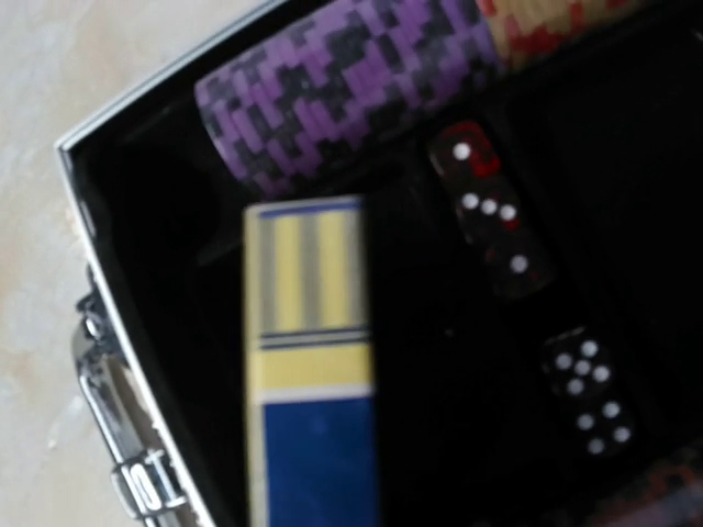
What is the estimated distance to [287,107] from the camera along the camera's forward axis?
128mm

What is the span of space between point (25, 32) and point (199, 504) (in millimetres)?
196

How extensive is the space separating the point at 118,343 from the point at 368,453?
3.77 inches

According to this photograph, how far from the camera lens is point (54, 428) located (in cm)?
18.7

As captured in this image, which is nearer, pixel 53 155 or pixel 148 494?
pixel 148 494

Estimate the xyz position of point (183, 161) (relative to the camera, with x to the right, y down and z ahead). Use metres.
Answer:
(-0.048, -0.030, 0.162)

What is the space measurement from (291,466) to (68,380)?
0.443ft

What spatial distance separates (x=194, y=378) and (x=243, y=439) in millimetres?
21

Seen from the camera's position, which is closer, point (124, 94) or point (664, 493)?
point (664, 493)

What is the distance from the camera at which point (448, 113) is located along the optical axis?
140 millimetres

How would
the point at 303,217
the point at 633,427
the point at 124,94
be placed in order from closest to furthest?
the point at 303,217 → the point at 633,427 → the point at 124,94

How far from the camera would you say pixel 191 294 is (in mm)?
150

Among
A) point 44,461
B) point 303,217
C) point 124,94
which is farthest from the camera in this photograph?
point 44,461

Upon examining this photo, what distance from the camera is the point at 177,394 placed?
0.142 metres

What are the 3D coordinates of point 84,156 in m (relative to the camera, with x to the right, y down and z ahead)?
(-0.076, -0.031, 0.152)

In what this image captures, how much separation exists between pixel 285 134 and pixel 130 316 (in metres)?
0.065

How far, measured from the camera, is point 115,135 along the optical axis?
155 mm

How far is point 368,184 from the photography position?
0.498ft

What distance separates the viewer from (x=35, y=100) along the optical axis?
198 mm

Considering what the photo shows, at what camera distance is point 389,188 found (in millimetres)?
156

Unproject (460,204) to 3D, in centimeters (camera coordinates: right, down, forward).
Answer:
(2.9, -1.5, 14.1)

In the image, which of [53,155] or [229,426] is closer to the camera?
[229,426]

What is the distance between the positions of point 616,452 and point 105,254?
0.471ft
